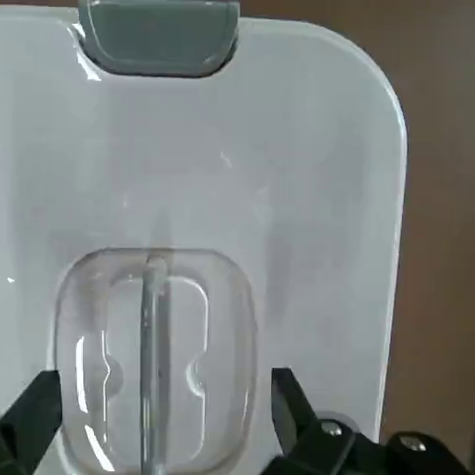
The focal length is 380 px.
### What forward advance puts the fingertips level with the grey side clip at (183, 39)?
~1.3 cm.

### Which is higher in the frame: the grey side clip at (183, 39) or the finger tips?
The grey side clip at (183, 39).

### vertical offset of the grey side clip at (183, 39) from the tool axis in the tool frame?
13.4 cm up.

